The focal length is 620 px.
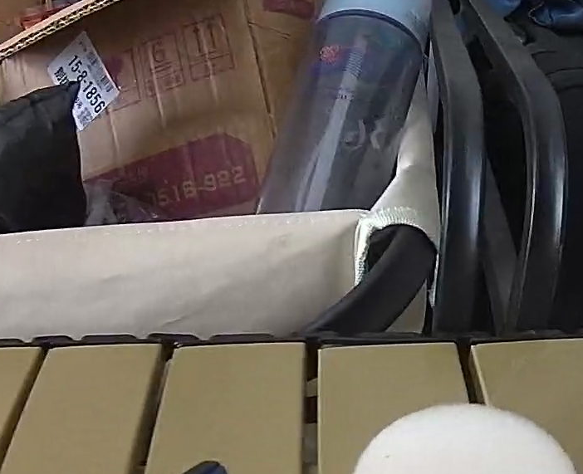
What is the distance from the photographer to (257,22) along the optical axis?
1.226ft

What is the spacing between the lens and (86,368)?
248mm

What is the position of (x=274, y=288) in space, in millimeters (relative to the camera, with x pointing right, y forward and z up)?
(-8, 281, -23)

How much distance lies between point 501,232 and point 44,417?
7.64 inches

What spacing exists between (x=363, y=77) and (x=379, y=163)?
0.055 metres

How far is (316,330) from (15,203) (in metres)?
0.175

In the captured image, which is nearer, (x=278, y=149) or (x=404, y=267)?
(x=404, y=267)

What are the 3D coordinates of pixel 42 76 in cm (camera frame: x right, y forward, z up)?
(-18.3, 41.4, 11.7)

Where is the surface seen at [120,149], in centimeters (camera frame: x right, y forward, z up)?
(-11.4, 39.9, 5.9)

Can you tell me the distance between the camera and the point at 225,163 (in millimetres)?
383

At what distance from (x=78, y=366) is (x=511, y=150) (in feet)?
0.650

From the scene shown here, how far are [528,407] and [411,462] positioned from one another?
7.3 centimetres

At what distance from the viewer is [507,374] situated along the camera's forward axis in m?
0.218

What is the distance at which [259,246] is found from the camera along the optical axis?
0.285 m

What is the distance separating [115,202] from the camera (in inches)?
14.16

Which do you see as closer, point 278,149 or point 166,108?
point 278,149

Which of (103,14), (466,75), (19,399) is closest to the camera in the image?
(19,399)

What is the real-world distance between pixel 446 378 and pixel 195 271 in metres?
0.124

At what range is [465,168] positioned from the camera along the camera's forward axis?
225 mm

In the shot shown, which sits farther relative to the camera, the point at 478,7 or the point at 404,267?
the point at 478,7

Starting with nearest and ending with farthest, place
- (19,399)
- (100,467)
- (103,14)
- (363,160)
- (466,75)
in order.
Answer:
(100,467) < (19,399) < (466,75) < (363,160) < (103,14)

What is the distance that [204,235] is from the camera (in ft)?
0.950

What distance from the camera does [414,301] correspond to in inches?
10.84
